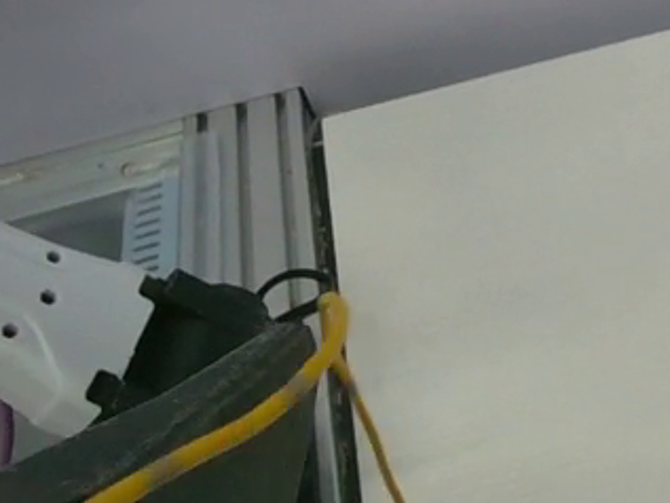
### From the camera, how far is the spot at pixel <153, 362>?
Roughly 38.7 cm.

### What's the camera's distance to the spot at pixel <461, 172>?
Roughly 60.4 cm.

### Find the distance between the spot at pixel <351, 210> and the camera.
Roughly 61.3 cm.

